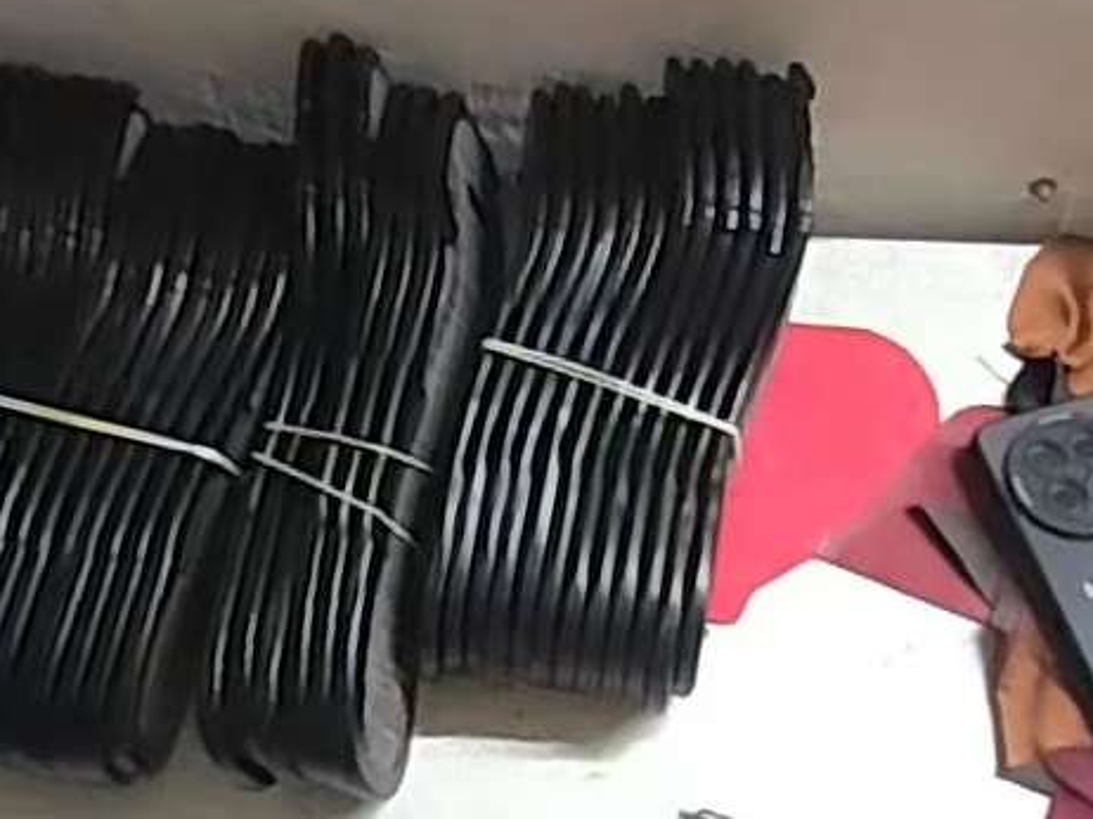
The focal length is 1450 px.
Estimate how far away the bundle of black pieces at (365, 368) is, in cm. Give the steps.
Edge pixels: (375, 51), (260, 786)
Real size: about 26.5 cm
Apparent size = sqrt((375 - 260)^2 + (786 - 51)^2) = 744 px
Distance = focal length * real size / apparent size = 1450 * 26.5 / 744 = 51.6 cm
